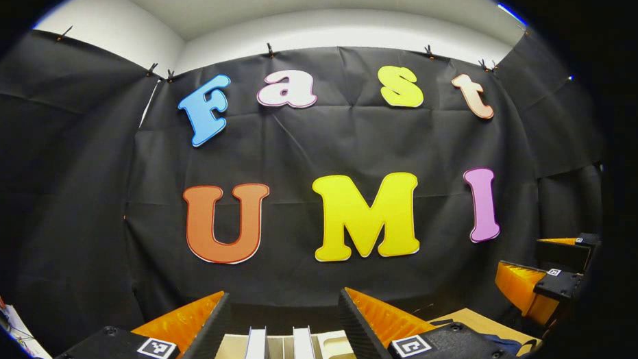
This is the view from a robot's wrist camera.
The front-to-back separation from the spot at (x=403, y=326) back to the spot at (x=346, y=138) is five hundred fifty-seven millimetres.
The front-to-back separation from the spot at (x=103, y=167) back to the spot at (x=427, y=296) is one hundred thirty-seven millimetres.
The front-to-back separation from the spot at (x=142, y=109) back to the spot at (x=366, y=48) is one hundred fifty-one millimetres.
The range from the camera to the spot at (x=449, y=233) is five hundred ninety-eight millimetres.
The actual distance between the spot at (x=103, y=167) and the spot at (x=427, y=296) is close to one thousand one hundred eighty-seven millimetres.
